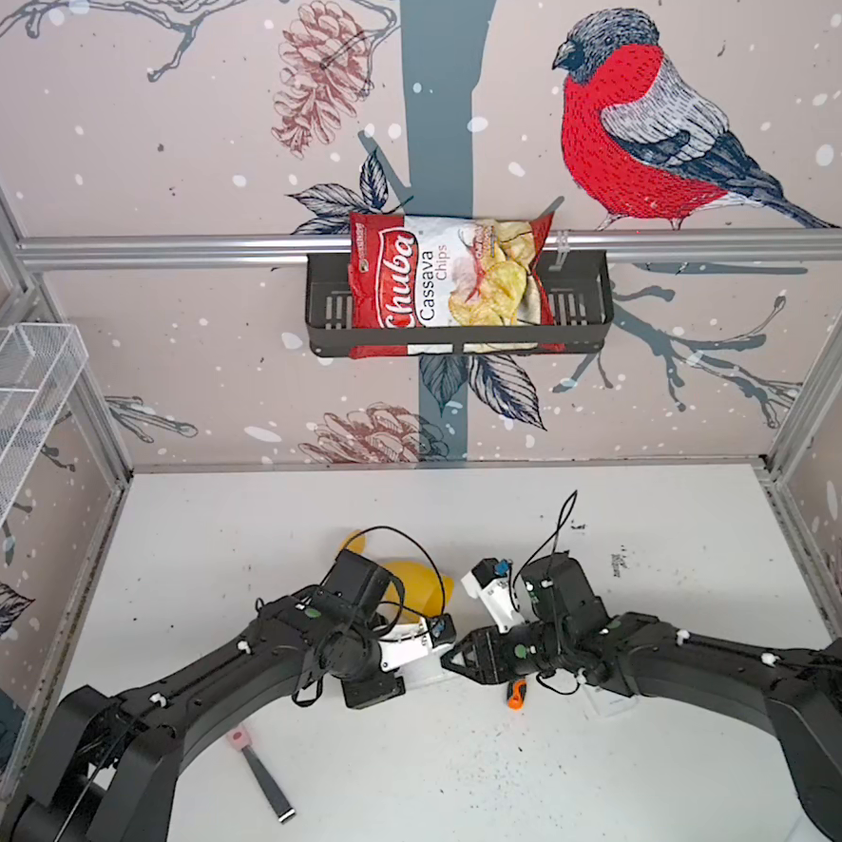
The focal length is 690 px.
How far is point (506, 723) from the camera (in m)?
0.927
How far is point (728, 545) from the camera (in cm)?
111.1
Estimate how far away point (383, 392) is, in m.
1.172
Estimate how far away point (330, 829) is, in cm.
84.8
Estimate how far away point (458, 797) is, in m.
0.867
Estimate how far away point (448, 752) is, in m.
0.902
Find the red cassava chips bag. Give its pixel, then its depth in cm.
(416, 281), 88.5 cm
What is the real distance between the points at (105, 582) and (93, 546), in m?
0.132
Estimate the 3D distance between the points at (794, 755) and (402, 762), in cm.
51.0
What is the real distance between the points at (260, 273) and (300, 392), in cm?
21.7
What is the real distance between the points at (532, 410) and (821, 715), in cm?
80.5
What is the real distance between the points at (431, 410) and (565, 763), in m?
0.613
